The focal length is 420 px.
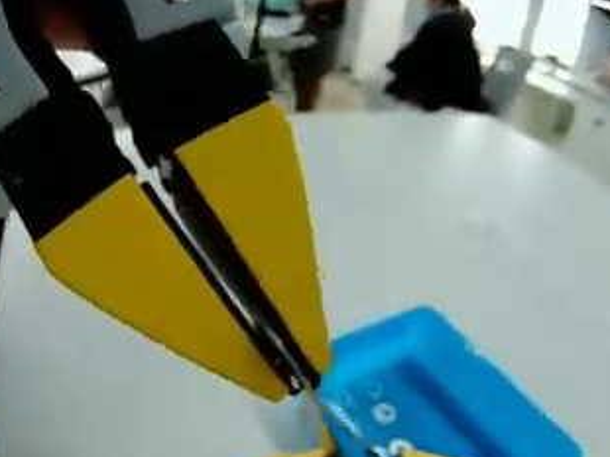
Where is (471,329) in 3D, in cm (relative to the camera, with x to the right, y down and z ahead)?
(15.8, 9.8, 36.9)

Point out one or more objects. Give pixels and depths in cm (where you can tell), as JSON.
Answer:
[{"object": "tweezers", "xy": [343, 434]}, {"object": "white table", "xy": [571, 239], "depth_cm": 55.1}, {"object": "container", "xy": [502, 424], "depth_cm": 25.1}]

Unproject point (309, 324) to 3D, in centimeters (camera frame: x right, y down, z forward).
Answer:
(0.1, 1.8, 7.7)

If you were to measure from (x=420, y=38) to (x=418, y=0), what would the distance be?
2036mm

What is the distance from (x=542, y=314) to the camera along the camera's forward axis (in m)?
0.395

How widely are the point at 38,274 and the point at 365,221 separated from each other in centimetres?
38.5

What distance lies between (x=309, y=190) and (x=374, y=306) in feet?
0.756

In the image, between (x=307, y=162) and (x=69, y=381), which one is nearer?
(x=69, y=381)

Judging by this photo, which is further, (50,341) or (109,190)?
(50,341)

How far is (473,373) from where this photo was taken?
0.275 m

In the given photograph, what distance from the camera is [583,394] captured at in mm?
300

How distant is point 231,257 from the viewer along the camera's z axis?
77mm

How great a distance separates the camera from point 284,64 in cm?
224.9

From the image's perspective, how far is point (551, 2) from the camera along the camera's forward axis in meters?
4.132

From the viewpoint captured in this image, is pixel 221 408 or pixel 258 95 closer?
pixel 258 95

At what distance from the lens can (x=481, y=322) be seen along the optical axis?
0.379 metres

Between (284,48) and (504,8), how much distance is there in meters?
3.518

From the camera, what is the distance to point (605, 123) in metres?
1.978
